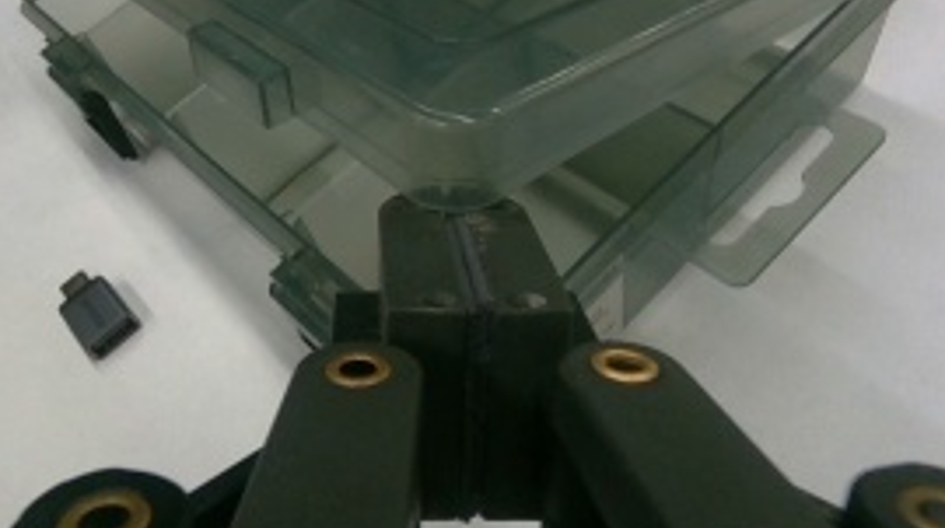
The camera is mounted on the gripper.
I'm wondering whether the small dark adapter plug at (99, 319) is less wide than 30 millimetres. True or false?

true

